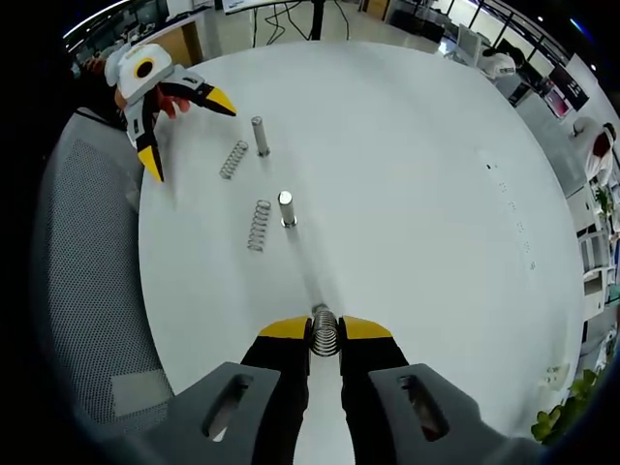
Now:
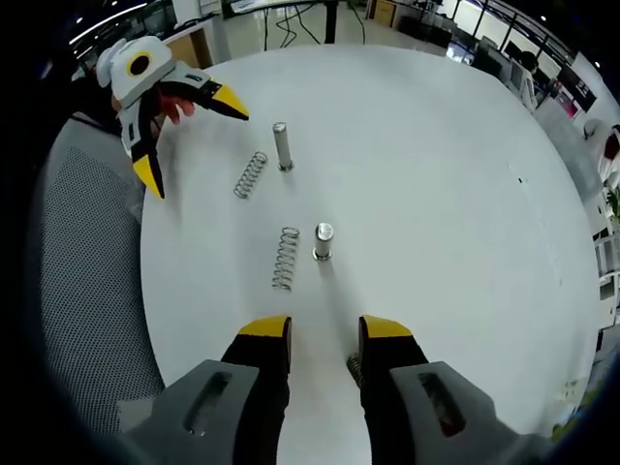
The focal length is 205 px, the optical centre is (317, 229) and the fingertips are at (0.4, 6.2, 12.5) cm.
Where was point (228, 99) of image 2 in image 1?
[219, 99]
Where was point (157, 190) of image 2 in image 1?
[158, 175]
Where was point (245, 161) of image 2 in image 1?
[230, 148]
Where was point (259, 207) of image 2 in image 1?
[240, 186]
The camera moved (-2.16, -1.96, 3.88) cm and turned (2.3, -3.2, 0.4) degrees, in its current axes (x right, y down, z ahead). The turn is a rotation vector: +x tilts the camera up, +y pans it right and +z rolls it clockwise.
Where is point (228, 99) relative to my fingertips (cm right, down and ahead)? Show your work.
Same point in image 1: (219, 99)
Lens distortion: too large to triangulate
Depth by eye ≈ 16.2 cm
Right of the camera ≈ -9.0 cm
Down from the camera ≈ -13.1 cm
From the fingertips = (right, down, depth) - fingertips = (-9.0, -13.1, 16.2) - (0.4, 6.2, 12.5) = (-9.4, -19.3, 3.7) cm
Is that point where the fingertips would close? no
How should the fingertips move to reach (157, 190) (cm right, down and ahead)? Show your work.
Same point in image 1: (158, 175)
Lens distortion: too large to triangulate
Depth by eye ≈ 14.4 cm
Right of the camera ≈ -14.8 cm
Down from the camera ≈ -3.6 cm
From the fingertips = (right, down, depth) - fingertips = (-14.8, -3.6, 14.4) - (0.4, 6.2, 12.5) = (-15.2, -9.8, 1.9) cm
Is that point where the fingertips would close? no
